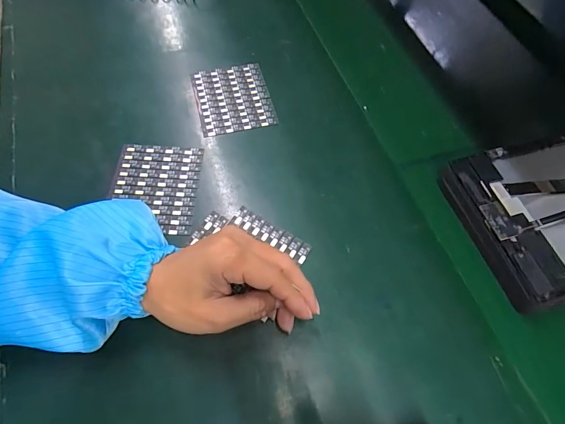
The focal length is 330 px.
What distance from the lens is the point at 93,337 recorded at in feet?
0.770

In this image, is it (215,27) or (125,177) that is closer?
(125,177)

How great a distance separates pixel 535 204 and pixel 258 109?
0.297 m

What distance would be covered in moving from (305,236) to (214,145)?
0.137 meters

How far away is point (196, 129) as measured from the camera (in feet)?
1.178

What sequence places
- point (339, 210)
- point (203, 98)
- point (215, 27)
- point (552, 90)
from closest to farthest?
point (339, 210)
point (203, 98)
point (215, 27)
point (552, 90)

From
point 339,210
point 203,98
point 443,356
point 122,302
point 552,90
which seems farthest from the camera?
point 552,90

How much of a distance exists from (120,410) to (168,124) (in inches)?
10.59

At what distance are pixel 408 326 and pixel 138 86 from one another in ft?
1.244

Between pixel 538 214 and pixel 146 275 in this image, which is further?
pixel 538 214

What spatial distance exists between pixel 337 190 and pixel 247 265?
0.532ft

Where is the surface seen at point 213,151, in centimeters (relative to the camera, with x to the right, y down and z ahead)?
(-7.2, -6.3, 34.8)

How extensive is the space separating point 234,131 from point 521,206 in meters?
0.297

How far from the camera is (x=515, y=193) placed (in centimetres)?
32.9

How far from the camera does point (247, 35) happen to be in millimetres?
430

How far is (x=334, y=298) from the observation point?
11.35 inches

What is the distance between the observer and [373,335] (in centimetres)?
27.3

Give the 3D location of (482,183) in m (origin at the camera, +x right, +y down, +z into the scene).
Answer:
(0.199, -0.028, 0.332)

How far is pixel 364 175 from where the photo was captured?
1.149 ft

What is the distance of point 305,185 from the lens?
34.4 centimetres

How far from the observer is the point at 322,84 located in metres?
0.437

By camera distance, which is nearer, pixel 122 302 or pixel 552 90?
pixel 122 302

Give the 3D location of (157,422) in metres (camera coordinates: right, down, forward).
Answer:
(-0.092, 0.156, 0.247)
